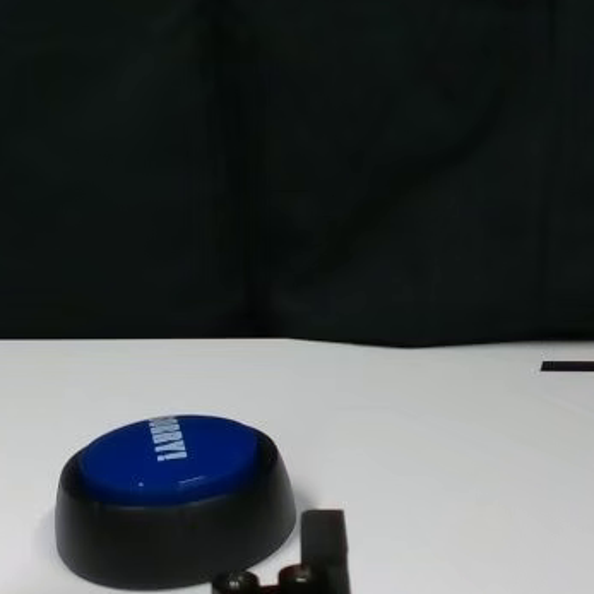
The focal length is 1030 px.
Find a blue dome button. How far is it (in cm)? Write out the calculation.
Location: (168, 459)
Edges: (79, 461), (255, 461)
Size in pixels = 255 - 79 = 176 px
Real size ~ 6.3 cm
Depth = focal length * real size / size in pixels = 1030 * 6.3 / 176 = 36.9 cm
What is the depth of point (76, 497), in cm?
35.8
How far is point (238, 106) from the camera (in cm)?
56.4
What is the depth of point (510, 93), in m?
0.511
